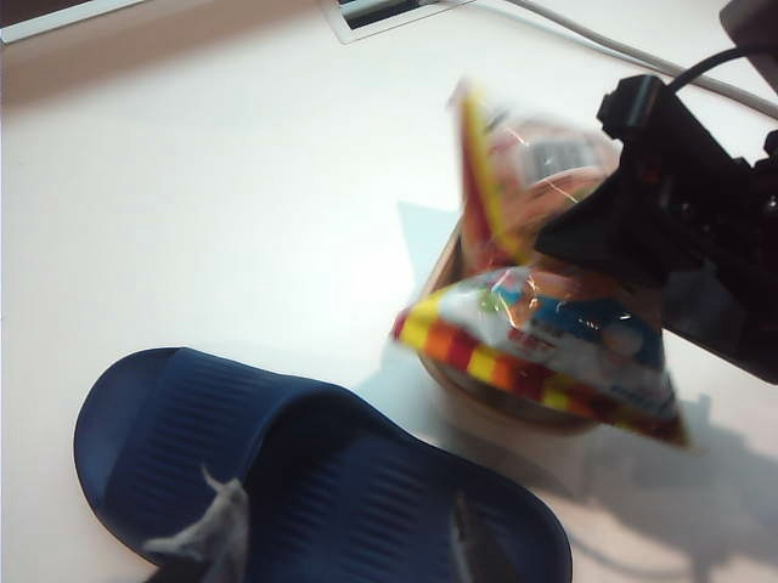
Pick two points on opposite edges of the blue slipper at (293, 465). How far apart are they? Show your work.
Physical span ≈ 21.8 cm
Edges: (75, 465), (475, 465)
Span in pixels = 475 − 75 = 400 px
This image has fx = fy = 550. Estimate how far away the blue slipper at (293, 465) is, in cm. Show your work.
Depth = focal length × physical span / span in pixels = 550 × 21.8 / 400 = 30.0 cm
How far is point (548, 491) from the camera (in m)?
0.303
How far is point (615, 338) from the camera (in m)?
0.236
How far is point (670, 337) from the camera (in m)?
0.342
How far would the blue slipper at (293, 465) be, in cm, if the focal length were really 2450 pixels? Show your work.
Depth = focal length × physical span / span in pixels = 2450 × 21.8 / 400 = 133.5 cm
